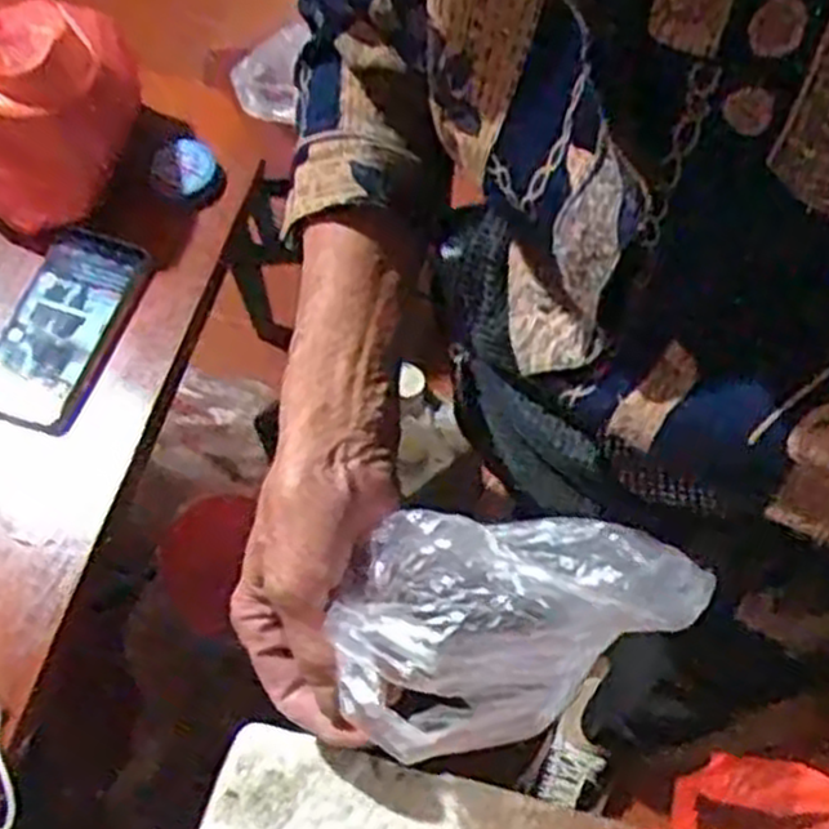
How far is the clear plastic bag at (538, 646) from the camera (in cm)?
41.4
